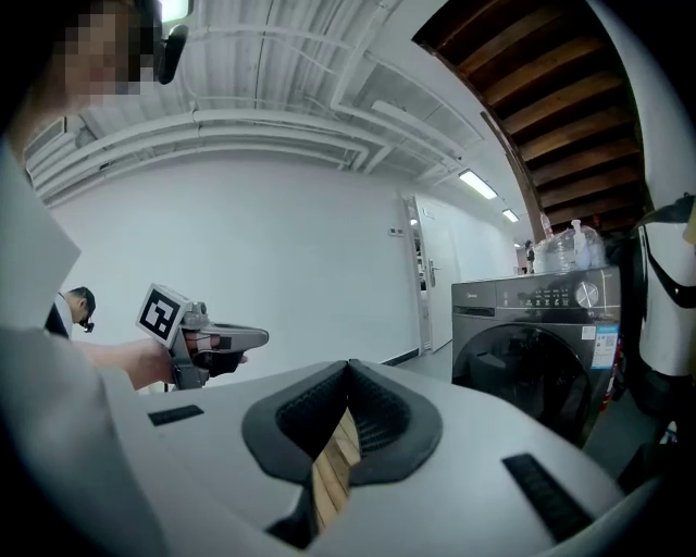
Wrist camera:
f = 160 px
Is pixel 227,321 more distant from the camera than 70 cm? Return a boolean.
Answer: True
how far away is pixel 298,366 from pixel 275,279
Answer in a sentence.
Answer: Pixel 275,279 and pixel 298,366 are 76 cm apart.
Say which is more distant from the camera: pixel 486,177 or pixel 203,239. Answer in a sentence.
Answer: Comparing pixel 203,239 and pixel 486,177, the more distant object is pixel 486,177.
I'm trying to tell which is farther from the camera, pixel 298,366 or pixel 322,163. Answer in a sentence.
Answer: For pixel 298,366 versus pixel 322,163, the deeper object is pixel 322,163.
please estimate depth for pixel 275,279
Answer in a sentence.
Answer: From where the picture was taken, pixel 275,279 is about 127 cm away.
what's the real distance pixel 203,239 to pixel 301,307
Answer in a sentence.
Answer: The distance separating pixel 203,239 and pixel 301,307 is roughly 100 cm.
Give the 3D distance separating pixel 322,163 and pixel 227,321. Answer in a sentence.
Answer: The segment joining pixel 322,163 and pixel 227,321 has a length of 176 cm.
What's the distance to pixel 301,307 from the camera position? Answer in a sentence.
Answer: Pixel 301,307 appears at a camera distance of 134 cm.
